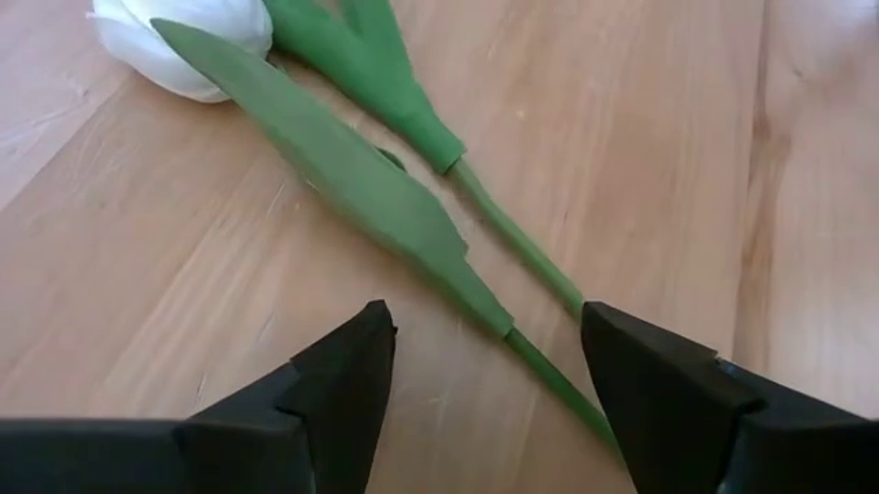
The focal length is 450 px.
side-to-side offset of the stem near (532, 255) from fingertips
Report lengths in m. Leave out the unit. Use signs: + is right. 0.012
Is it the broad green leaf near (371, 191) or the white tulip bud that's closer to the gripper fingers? broad green leaf
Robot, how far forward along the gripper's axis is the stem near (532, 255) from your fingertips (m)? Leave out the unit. 0.008
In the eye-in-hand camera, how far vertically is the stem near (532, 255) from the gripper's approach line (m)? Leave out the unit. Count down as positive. -0.016
